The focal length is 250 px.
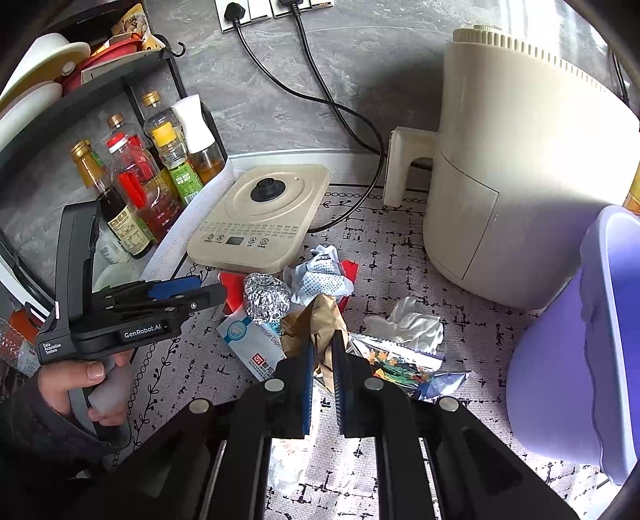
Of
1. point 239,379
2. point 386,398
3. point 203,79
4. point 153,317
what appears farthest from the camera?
point 203,79

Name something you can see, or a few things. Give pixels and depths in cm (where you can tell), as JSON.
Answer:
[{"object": "lilac bin", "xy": [579, 360]}, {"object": "crumpled brown paper bag", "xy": [320, 315], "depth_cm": 13.5}, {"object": "shiny snack packet", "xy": [400, 360], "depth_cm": 16.5}]

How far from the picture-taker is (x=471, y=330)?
219mm

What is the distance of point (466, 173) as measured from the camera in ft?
0.52

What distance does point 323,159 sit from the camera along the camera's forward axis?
387 mm

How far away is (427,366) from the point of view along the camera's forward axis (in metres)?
0.17

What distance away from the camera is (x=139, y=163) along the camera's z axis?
269mm

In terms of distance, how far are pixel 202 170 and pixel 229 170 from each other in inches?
2.31

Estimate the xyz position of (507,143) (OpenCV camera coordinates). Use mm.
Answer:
(126, -88, 112)

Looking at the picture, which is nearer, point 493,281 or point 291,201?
point 493,281

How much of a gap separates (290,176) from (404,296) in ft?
0.89

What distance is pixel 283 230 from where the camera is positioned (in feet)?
1.00

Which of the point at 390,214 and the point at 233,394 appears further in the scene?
the point at 390,214

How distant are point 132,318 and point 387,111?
393mm

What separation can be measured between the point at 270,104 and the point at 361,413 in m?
0.43

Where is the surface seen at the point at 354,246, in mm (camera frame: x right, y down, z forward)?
(43, -35, 310)

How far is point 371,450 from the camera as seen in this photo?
169 millimetres

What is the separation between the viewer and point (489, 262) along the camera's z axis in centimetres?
18.9
